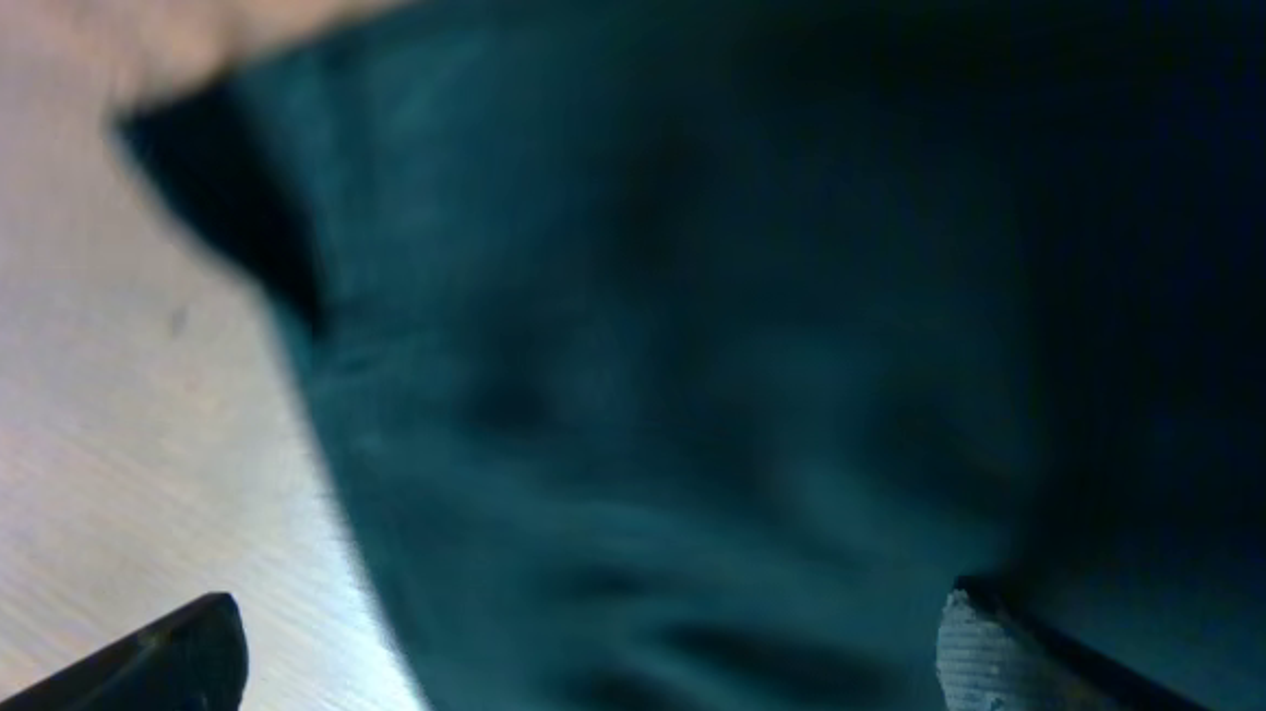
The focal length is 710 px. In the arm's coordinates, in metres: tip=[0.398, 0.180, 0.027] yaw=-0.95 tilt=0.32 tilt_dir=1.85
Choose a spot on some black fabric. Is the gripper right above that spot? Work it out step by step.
Black fabric: at (778, 286)
Spot straight below the gripper: (647, 517)
Gap right in the picture: about 0.019 m
Gap up in the picture: about 0.044 m
Picture right, in the arm's axes = (cos(yaw), sin(yaw)) = (cos(-0.95), sin(-0.95)) = (0.582, -0.813)
Picture up, in the arm's axes = (-sin(yaw), cos(yaw)) = (0.813, 0.582)
Move = gap right * picture right + gap up * picture up = 0.019 * (0.582, -0.813) + 0.044 * (0.813, 0.582) = (0.047, 0.010) m
New position = tip + move = (0.398, 0.180) + (0.047, 0.010) = (0.445, 0.190) m
Length of the move = sqrt(0.047^2 + 0.010^2) = 0.048 m
Lined up (within 0.02 m)? 0.048 >= 0.02, so no
